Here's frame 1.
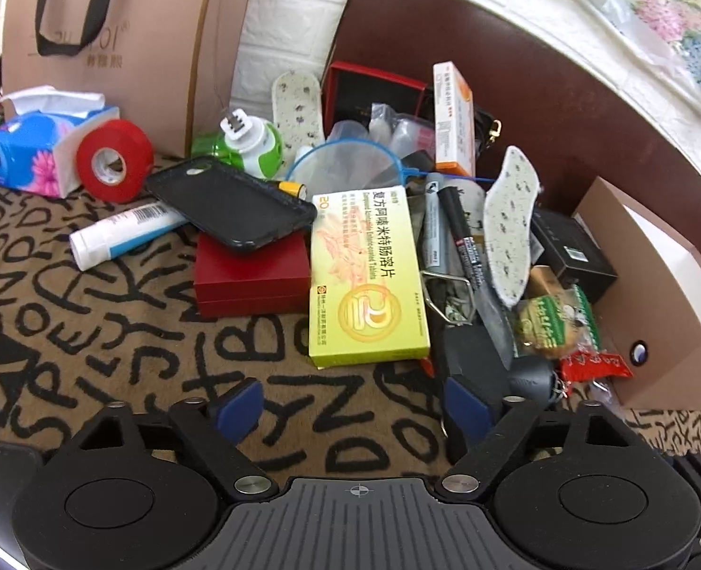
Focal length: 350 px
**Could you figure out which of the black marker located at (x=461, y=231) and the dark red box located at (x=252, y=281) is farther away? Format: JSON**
{"result": "black marker"}

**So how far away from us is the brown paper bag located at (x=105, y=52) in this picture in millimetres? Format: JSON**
{"result_mm": 227}

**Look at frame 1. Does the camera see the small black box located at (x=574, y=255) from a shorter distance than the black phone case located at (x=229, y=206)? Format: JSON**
{"result": false}

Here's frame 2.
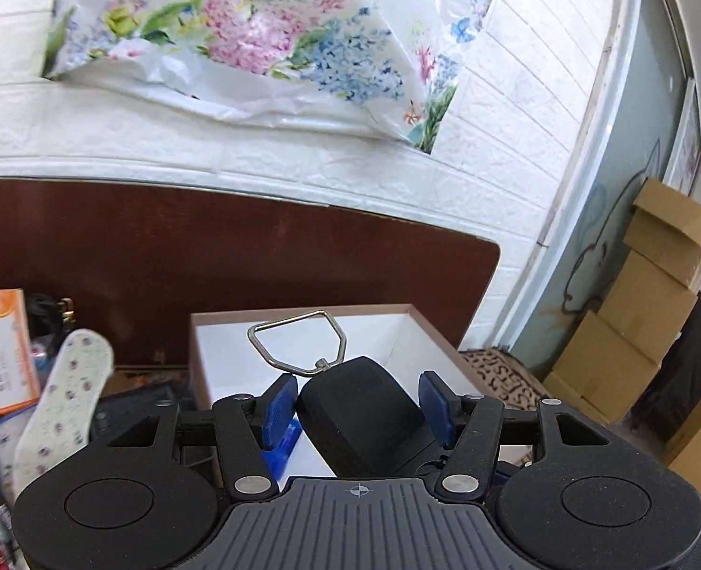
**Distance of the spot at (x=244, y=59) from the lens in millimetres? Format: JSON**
{"result_mm": 267}

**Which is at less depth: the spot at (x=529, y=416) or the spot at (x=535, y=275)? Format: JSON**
{"result": "spot at (x=529, y=416)"}

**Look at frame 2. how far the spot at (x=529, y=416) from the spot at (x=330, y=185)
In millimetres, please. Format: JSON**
{"result_mm": 383}

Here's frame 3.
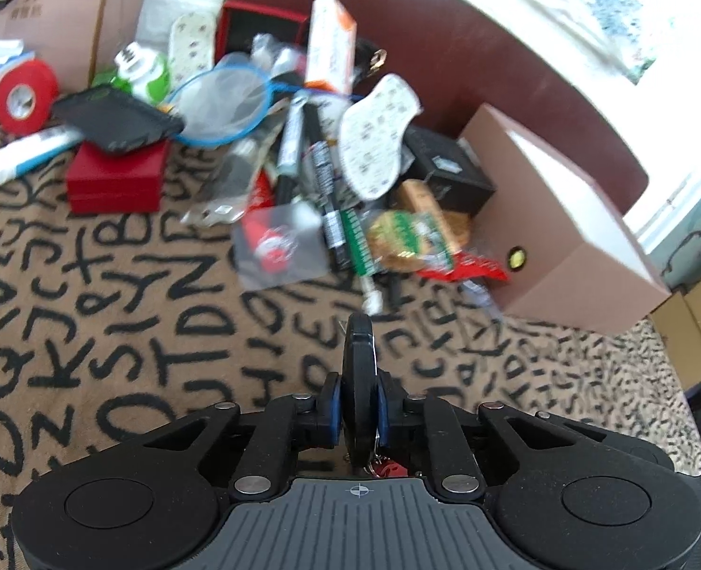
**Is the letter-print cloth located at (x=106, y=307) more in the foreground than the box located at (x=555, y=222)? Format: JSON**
{"result": true}

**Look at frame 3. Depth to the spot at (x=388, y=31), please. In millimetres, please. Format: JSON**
{"result_mm": 368}

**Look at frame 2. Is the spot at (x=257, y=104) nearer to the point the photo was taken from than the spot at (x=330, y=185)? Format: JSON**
{"result": true}

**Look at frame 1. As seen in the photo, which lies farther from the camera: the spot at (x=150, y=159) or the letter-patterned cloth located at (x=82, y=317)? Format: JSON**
{"result": "spot at (x=150, y=159)"}

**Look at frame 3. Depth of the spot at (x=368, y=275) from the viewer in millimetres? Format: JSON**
{"result_mm": 267}

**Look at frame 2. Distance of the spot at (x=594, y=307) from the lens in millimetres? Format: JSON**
{"result_mm": 1102}

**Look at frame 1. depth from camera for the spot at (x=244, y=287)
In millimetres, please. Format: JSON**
{"result_mm": 200}

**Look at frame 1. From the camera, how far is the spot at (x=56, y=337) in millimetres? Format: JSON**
{"result_mm": 157}

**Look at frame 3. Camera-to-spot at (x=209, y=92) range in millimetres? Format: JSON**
{"result_mm": 270}

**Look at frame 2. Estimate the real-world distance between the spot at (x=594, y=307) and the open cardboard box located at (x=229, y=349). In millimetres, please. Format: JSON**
{"result_mm": 1279}

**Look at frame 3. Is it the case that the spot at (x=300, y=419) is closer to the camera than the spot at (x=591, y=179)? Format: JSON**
{"result": true}

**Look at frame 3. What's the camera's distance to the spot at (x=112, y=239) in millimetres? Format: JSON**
{"result_mm": 195}

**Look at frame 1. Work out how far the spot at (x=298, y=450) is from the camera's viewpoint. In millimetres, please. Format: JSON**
{"result_mm": 168}

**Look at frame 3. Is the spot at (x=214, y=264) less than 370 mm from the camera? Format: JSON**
{"result": true}

